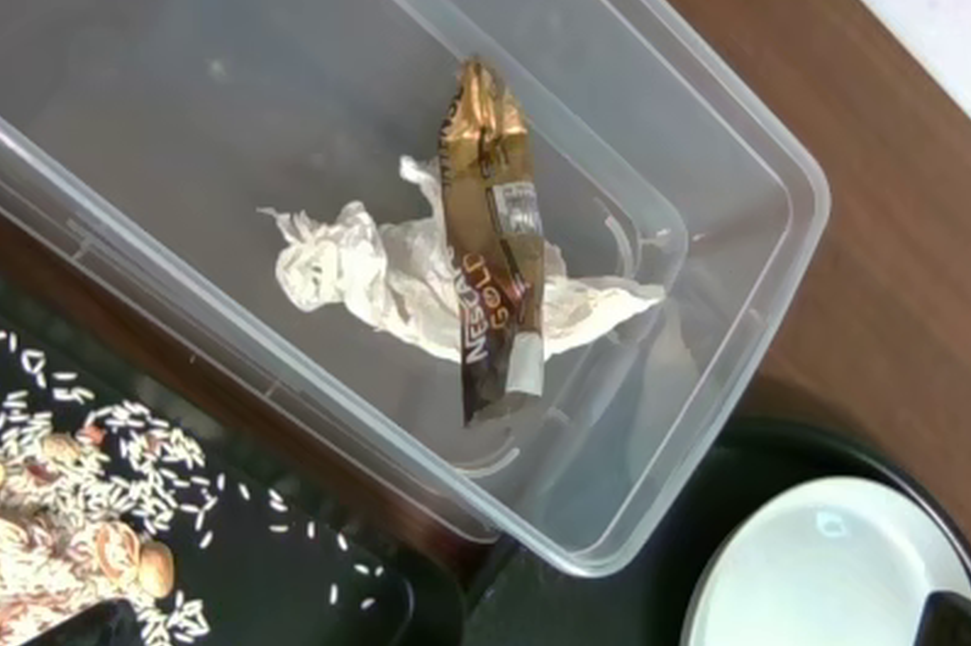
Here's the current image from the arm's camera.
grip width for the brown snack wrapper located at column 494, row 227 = 3.7 centimetres
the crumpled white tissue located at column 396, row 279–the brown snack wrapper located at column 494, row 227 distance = 4.3 centimetres
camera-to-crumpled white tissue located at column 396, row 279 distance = 31.0 centimetres
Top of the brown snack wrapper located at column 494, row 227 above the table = 7.4 centimetres
